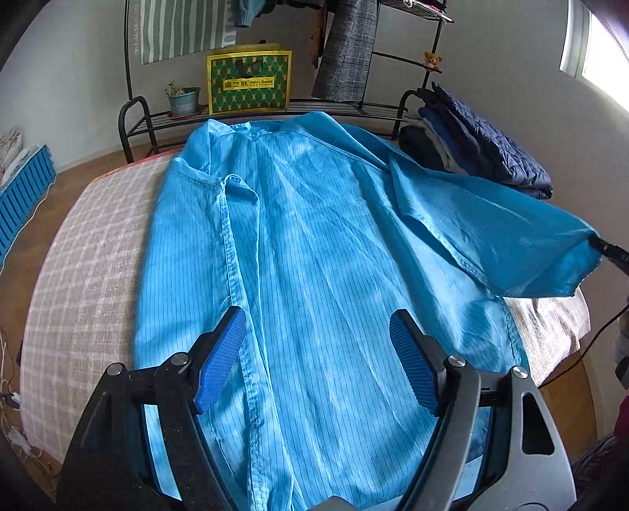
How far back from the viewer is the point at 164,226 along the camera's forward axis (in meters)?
0.29

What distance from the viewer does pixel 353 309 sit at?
0.25 meters

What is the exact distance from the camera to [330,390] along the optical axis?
0.19m

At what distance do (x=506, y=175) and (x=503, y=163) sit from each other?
2.3 centimetres

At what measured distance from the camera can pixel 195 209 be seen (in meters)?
0.31

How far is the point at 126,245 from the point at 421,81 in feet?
5.06

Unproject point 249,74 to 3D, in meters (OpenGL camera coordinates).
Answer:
(-0.253, 0.666, -0.725)

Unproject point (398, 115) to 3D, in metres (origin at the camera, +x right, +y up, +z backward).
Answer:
(0.467, 0.750, -1.151)

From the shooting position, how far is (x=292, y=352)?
0.701ft

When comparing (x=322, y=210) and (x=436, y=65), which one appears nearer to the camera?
(x=322, y=210)

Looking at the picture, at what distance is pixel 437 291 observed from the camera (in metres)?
0.26

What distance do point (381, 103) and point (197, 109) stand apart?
1034 millimetres

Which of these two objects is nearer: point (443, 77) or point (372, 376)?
point (372, 376)

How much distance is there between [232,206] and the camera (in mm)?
319

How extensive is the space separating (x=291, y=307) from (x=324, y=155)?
32.5cm

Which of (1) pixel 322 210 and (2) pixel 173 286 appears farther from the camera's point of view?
(1) pixel 322 210

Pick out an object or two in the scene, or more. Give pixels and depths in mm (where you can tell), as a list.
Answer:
- plaid-covered bed [91, 252]
- lifted sleeve [511, 236]: 280 mm
- large bright blue pinstriped coat [315, 244]: 304 mm
- plant pot [183, 100]: 754 mm
- yellow-green box [250, 81]: 745 mm
- black metal rack [252, 114]: 847 mm

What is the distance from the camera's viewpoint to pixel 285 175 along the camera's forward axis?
37.7 centimetres
